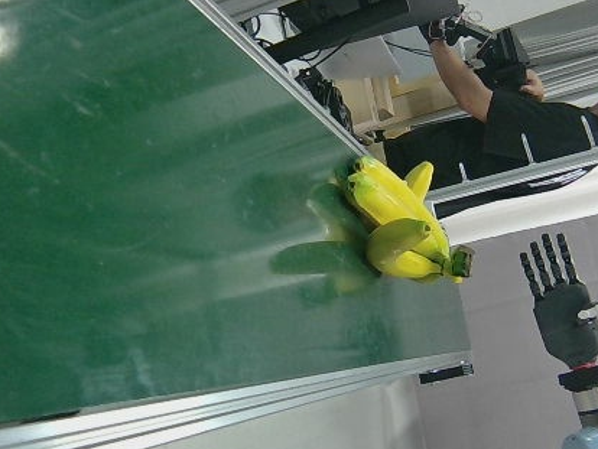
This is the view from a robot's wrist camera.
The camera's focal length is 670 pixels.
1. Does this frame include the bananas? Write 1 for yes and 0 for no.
1
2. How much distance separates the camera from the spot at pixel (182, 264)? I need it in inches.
13.5 inches.
